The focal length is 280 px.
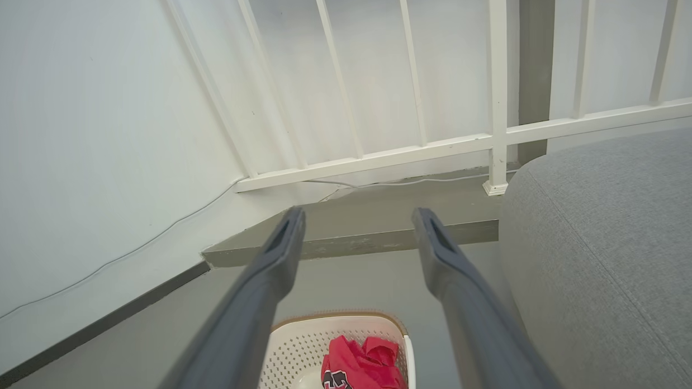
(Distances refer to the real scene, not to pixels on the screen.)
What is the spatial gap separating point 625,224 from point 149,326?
43.50 inches

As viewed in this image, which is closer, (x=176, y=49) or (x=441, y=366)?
(x=441, y=366)

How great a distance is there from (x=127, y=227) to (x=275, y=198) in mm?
468

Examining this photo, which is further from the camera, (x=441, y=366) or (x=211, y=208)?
(x=211, y=208)

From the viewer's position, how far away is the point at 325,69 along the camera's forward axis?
95.3 cm

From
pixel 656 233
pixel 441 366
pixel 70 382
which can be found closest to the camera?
pixel 656 233

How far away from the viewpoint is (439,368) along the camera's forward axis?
0.499 meters

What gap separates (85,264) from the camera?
78.4 centimetres

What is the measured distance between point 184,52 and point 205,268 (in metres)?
0.709

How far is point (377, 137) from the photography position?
1.040 meters

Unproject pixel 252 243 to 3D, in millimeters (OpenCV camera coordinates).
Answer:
(-315, 166, 930)

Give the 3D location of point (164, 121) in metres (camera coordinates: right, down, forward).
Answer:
(-0.533, -0.216, 0.800)

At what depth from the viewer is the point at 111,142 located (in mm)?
746

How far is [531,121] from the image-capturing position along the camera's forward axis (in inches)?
34.47

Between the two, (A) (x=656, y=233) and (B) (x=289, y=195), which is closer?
(A) (x=656, y=233)

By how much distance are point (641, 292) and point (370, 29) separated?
910 millimetres

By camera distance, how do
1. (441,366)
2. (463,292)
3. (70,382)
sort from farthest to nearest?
(70,382), (441,366), (463,292)

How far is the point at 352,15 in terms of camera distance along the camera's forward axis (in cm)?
85.9

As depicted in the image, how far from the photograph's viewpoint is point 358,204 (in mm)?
972

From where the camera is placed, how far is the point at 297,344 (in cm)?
53.6

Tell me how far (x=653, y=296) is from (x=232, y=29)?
1045mm

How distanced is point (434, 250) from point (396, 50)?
3.102 ft

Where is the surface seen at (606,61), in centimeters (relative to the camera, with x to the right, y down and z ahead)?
(64.6, -33.1, 63.9)
